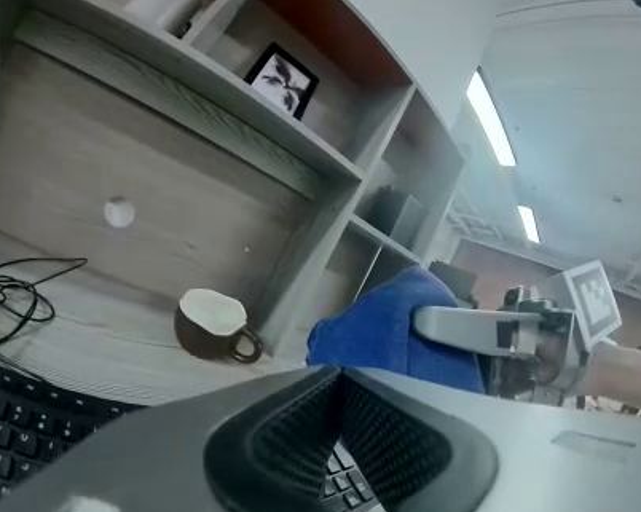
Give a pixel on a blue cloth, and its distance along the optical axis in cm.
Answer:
(383, 324), 17.5 cm

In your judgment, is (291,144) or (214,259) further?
(214,259)

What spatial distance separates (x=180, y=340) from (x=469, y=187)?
450.0 centimetres

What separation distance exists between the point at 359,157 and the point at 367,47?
19.9cm

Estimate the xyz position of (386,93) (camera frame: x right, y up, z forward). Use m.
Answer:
(0.127, 0.327, 0.412)

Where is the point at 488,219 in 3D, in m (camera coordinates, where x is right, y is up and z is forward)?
(3.442, 0.751, 4.209)

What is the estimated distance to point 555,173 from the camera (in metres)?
2.03

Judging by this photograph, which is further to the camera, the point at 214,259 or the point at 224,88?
the point at 214,259

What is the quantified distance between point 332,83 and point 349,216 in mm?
288

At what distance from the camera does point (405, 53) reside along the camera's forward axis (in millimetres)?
500

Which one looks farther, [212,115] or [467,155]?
[467,155]

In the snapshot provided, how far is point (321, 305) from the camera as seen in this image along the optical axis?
0.60 meters

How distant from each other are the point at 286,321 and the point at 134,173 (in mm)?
346

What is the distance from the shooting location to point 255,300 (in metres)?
0.50

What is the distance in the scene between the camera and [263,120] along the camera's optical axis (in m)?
0.31

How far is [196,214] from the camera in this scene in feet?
1.29

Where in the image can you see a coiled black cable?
(2, 300)

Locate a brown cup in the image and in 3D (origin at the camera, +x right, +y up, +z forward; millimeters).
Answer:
[212, 321], at (-144, -87, 304)

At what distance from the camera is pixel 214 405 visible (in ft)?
0.22

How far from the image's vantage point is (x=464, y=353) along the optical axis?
0.16m
